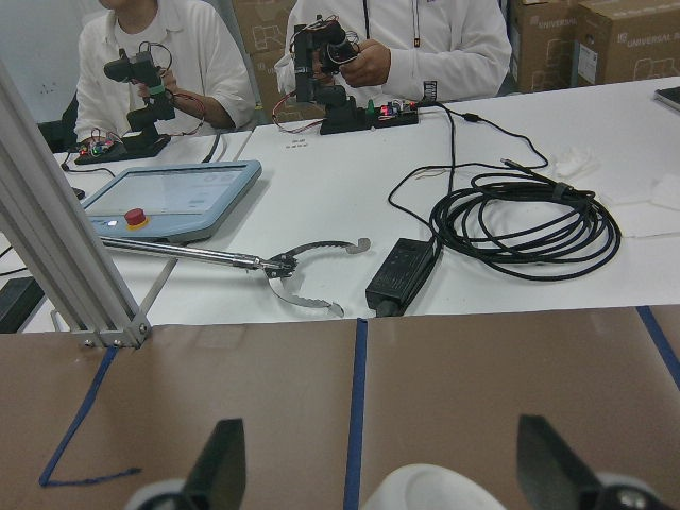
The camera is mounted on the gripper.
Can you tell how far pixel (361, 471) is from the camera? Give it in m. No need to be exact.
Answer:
approx. 0.35m
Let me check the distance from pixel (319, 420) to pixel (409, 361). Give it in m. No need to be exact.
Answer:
approx. 0.09m
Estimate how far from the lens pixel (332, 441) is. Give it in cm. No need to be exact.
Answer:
approx. 37cm
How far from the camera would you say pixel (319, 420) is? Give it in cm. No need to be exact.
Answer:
approx. 38cm
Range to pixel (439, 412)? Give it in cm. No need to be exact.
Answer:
approx. 37cm
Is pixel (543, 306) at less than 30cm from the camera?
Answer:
no
